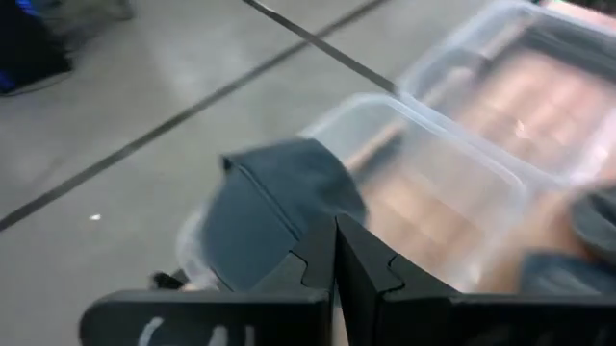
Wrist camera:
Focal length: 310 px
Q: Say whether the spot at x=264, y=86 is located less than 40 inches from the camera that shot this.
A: no
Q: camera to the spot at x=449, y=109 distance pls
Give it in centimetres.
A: around 50.0 centimetres
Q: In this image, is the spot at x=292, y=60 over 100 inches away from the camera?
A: no
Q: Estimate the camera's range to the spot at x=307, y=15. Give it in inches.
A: around 88.7 inches
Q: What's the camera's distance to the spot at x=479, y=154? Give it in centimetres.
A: around 28.0 centimetres
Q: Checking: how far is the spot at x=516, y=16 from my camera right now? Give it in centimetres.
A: around 45.2 centimetres
